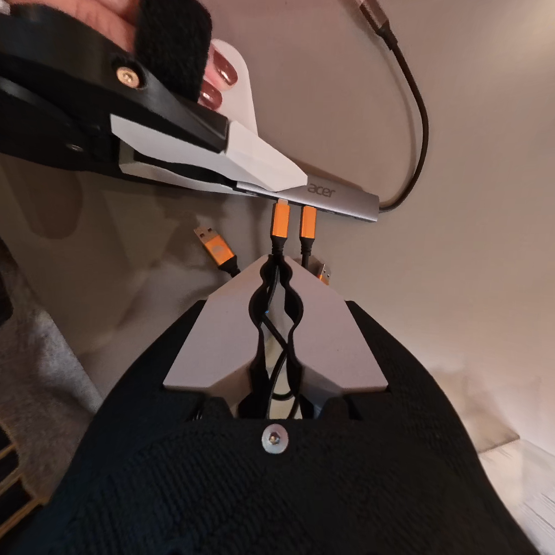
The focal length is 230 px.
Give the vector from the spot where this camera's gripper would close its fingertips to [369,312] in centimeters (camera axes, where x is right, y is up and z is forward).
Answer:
(8.4, -4.5, 5.9)

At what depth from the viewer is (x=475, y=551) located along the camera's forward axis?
3.7 centimetres

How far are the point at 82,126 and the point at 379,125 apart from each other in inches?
7.93

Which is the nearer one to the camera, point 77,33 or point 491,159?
point 77,33

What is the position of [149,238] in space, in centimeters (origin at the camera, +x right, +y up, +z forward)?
(-9.2, 2.8, 16.7)

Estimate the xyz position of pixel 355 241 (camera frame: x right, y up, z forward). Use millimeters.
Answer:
(67, 31, 201)

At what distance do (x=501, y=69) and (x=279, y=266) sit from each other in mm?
281

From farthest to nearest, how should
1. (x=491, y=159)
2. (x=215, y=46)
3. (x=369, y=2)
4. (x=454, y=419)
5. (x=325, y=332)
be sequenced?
(x=491, y=159)
(x=369, y=2)
(x=215, y=46)
(x=325, y=332)
(x=454, y=419)

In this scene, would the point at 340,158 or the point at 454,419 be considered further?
the point at 340,158

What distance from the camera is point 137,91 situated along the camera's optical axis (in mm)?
72

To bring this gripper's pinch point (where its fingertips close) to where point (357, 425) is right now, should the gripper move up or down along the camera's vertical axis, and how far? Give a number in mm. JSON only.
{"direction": "down", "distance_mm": 46}

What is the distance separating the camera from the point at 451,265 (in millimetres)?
224

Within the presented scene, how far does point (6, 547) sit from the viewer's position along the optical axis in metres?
0.14

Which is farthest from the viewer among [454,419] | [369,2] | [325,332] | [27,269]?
[369,2]

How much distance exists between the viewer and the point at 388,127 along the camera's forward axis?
194 mm

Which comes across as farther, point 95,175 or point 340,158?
point 340,158

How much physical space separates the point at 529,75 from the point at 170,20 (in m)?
0.32

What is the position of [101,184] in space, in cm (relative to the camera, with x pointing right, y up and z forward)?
(-11.9, 6.2, 15.7)

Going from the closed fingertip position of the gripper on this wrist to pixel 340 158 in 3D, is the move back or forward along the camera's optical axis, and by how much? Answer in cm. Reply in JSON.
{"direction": "forward", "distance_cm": 3.6}

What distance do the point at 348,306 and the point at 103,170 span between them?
150mm

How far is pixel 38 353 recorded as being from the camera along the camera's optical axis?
0.17 meters

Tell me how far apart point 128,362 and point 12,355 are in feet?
0.24

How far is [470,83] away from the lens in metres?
0.20

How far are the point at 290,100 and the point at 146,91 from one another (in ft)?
0.45

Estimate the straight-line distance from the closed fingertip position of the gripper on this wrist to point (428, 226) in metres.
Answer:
0.15

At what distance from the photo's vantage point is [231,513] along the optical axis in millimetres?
41

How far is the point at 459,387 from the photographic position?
9.62 inches
